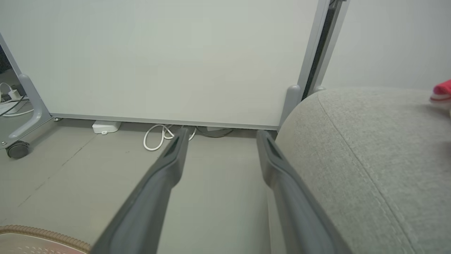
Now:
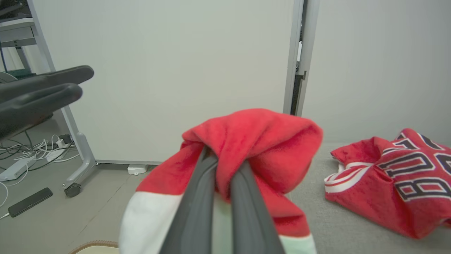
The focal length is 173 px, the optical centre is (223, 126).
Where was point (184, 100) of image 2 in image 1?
[162, 25]
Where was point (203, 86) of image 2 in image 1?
[191, 0]
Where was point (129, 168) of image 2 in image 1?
[95, 126]
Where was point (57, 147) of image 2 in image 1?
[9, 99]
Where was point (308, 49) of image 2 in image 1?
out of view
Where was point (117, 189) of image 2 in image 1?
[77, 151]
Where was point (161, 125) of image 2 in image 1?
[131, 64]
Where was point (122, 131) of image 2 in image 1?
[78, 73]
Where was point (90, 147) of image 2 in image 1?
[40, 96]
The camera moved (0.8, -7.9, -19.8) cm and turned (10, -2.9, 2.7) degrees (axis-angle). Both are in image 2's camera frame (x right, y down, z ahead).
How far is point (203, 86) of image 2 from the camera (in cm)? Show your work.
Same point in image 1: (191, 0)
Lens distortion: small
With the camera's turn undone = (191, 0) rotated by (-10, 2.9, -2.7) degrees = (198, 43)
Parallax in y = 43 - 86 = -43 px
Pixels from centre = 43 - 126 = -83 px
Depth = (focal length * move down - pixels from centre * move ahead) / parallax = (173 * (-7.9) - (-83) * (-19.8)) / (-43) = (-1366.7 - 1643.4) / (-43) = -3010.1 / (-43) = 70.0 cm
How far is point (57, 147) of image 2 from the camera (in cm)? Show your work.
Same point in image 1: (9, 99)
Lens distortion: too large to triangulate
Depth by eye: about 115.8 cm
